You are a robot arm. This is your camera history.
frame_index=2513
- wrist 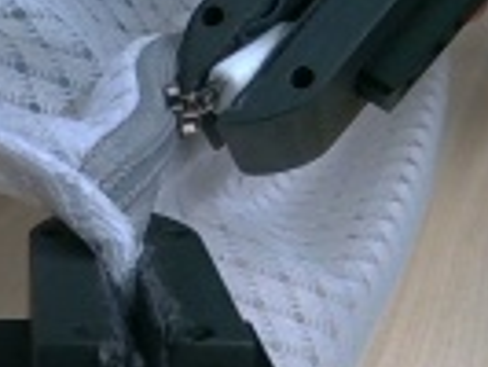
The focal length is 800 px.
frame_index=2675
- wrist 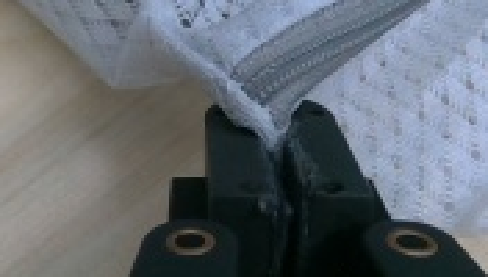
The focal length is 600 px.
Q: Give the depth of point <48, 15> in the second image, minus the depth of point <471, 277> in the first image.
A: -5.1 cm
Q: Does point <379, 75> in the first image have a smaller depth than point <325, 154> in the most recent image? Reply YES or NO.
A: NO
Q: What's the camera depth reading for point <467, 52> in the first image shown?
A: 26.2 cm
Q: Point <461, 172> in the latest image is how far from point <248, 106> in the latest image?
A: 5.7 cm
